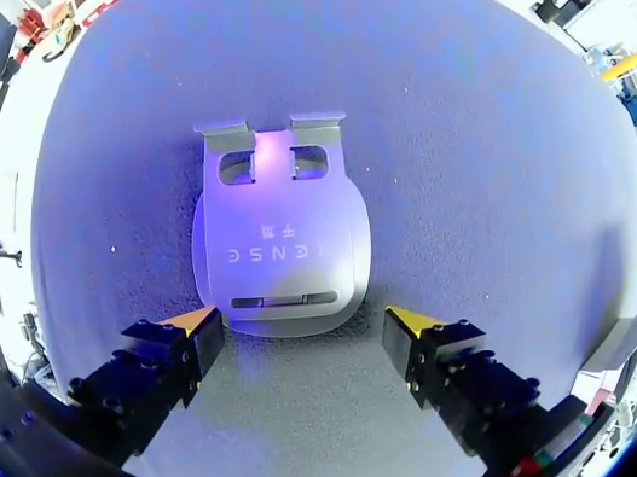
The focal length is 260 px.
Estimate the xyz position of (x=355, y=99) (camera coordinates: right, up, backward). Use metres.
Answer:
(0.021, 0.073, -0.119)

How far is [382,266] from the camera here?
0.120 metres

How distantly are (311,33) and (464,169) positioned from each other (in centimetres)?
12.2

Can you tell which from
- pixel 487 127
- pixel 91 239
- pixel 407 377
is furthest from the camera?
pixel 487 127

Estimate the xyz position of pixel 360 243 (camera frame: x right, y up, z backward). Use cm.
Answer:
(2.0, -0.2, -11.8)

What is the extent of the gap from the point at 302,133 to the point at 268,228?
0.136 ft

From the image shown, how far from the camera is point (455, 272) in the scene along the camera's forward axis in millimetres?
124

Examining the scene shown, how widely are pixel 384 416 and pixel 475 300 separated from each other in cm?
8.5

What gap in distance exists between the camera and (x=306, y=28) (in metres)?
0.117

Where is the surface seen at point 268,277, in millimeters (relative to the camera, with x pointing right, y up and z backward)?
(-19, -15, -97)

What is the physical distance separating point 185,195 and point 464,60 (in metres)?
0.201

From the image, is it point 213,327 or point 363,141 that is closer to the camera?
point 213,327

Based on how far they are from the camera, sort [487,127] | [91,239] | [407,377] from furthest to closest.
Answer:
1. [487,127]
2. [91,239]
3. [407,377]

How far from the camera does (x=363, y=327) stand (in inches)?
4.67

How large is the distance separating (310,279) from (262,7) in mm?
172

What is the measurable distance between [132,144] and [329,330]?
5.70 inches

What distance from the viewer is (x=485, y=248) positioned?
0.126 m

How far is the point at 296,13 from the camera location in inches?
4.57

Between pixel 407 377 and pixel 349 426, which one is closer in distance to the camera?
pixel 407 377

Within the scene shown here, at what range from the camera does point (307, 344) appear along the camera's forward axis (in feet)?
0.381

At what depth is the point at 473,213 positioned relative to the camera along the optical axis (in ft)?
0.410

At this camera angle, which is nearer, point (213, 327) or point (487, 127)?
point (213, 327)

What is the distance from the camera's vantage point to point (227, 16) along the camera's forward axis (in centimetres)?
11.2
